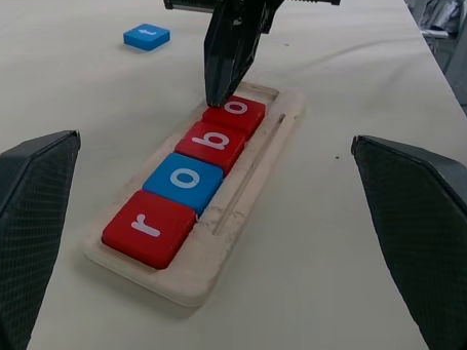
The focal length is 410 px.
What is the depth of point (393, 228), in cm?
8.4
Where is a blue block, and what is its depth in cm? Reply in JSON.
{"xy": [185, 181], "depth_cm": 21.0}
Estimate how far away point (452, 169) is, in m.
0.072
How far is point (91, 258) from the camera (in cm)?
18.3
